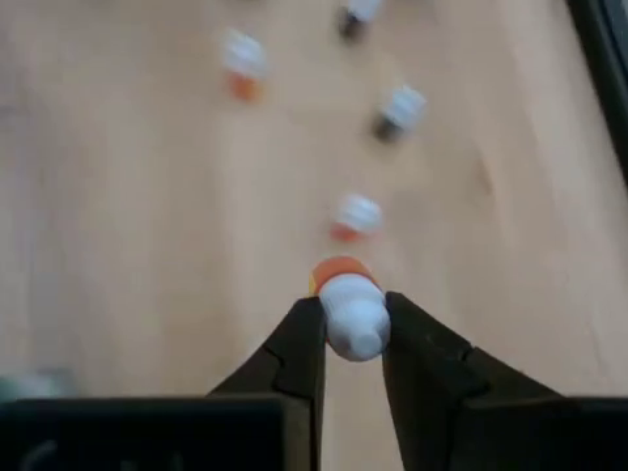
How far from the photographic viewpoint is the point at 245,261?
264 millimetres

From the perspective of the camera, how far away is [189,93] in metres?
0.289

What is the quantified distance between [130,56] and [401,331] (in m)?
0.289

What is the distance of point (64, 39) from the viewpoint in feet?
0.937

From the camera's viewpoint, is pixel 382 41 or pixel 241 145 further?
pixel 382 41

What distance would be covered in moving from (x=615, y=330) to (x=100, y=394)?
0.329 m

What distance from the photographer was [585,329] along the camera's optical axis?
11.17 inches

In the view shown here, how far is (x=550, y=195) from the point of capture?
30.9 cm

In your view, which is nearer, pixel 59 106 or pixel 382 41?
pixel 59 106

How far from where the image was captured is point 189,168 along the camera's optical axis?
0.274 m

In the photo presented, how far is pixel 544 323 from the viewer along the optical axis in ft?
0.922

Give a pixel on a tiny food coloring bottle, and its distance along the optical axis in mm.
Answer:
(347,304), 93 mm

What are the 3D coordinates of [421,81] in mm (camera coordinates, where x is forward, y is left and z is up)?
(321, -82, 117)

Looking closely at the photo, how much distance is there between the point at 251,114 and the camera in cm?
29.2

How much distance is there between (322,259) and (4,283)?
0.186 metres

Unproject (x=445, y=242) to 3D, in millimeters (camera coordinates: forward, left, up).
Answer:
(287, -89, -5)

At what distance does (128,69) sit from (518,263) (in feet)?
0.980

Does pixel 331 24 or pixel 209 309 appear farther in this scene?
pixel 331 24
